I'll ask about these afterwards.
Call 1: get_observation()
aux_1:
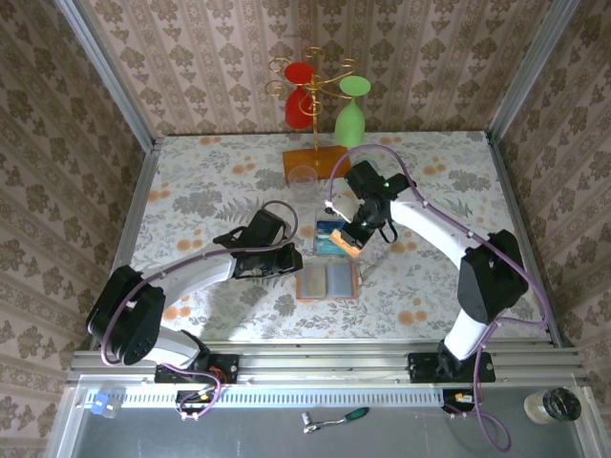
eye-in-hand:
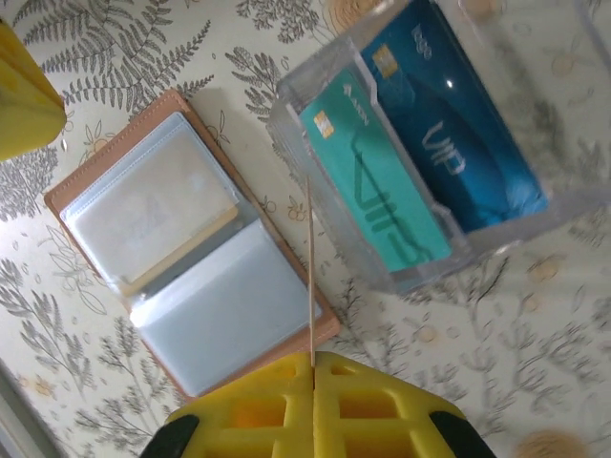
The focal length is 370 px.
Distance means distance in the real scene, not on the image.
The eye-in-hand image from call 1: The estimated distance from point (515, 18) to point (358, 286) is 153 millimeters.
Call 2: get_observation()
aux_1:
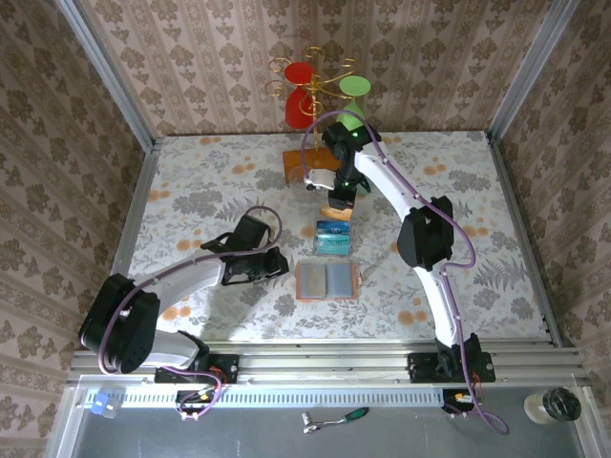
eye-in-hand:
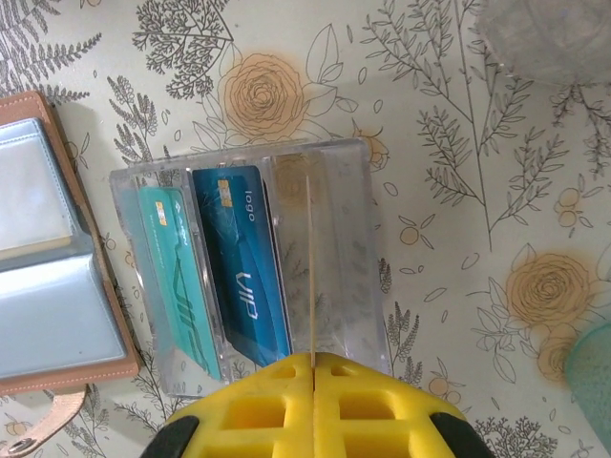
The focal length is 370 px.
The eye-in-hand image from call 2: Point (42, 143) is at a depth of 181 millimeters.
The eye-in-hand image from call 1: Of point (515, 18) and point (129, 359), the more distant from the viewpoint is point (129, 359).
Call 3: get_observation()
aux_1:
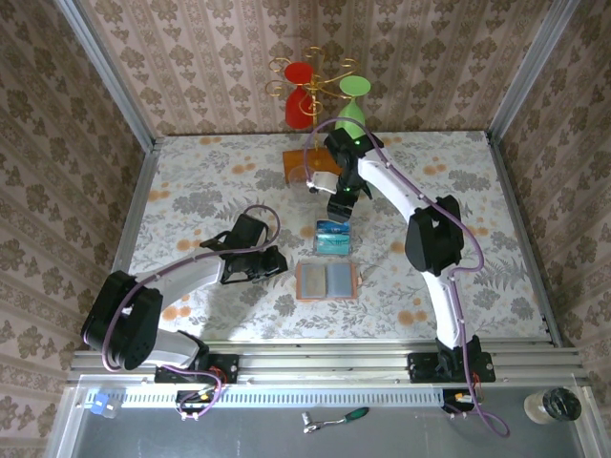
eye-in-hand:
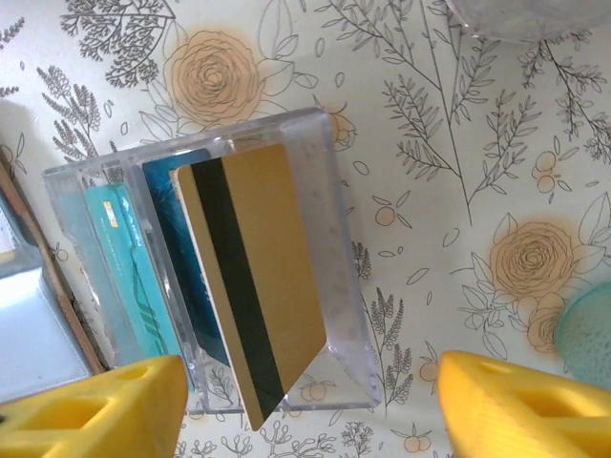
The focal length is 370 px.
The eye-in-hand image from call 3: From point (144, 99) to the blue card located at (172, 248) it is 72 millimeters.
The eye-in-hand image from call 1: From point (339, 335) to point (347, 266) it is 39 millimeters.
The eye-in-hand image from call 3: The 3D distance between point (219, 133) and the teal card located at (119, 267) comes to 73 millimeters.
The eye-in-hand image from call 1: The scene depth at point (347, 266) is 202 millimeters.
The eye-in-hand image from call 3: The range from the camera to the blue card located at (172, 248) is 140 millimeters.
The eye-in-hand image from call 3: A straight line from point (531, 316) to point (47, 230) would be 246 millimeters long.
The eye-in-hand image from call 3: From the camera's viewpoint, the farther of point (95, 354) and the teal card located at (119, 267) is point (95, 354).
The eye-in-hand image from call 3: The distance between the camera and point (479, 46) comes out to 158 millimeters.
